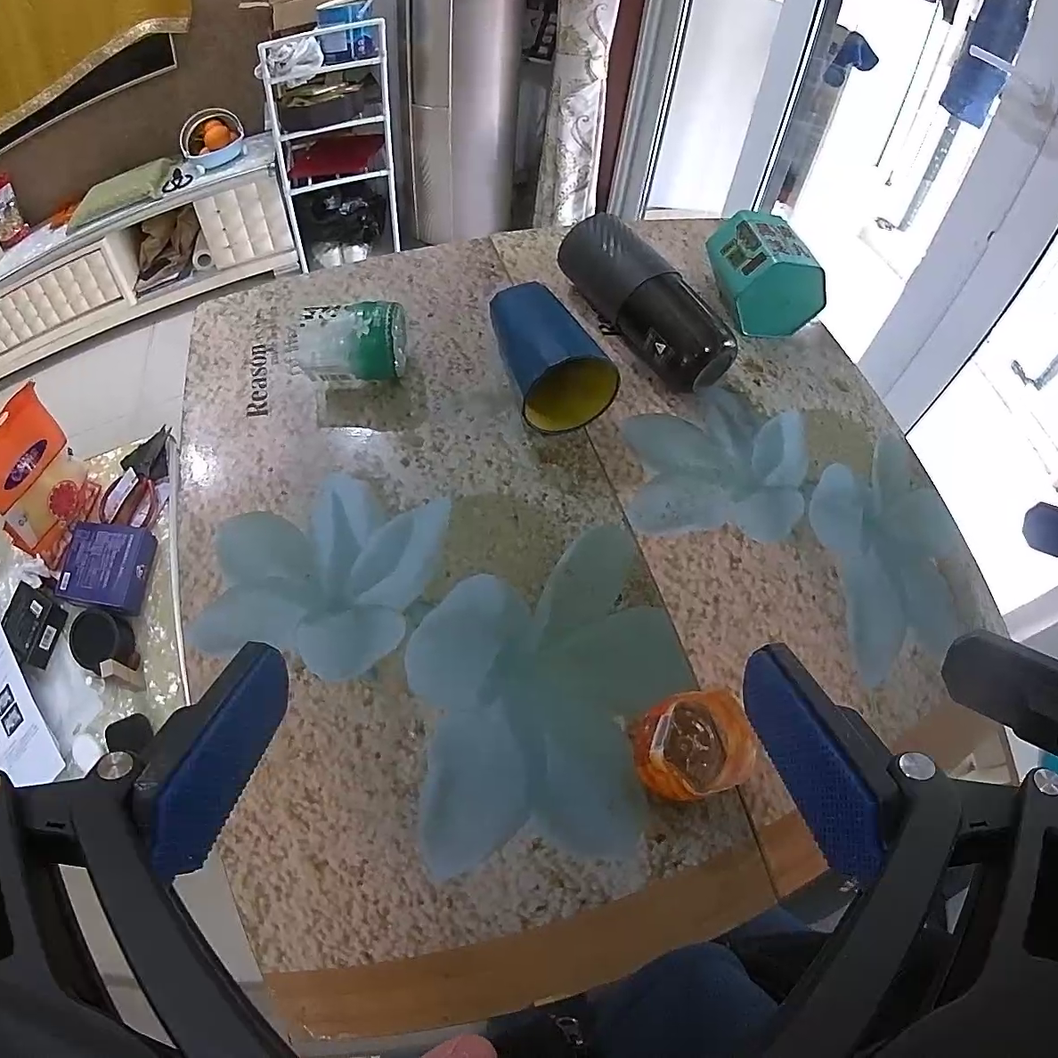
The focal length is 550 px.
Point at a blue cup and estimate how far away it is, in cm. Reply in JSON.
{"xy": [551, 364], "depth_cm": 36.3}
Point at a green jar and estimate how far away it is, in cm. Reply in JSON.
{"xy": [355, 340], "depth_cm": 39.1}
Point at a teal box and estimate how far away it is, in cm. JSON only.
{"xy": [768, 275], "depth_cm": 43.6}
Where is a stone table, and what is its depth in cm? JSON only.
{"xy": [376, 792], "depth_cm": 28.6}
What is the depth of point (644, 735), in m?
0.287
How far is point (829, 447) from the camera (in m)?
0.443
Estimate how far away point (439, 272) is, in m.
0.521
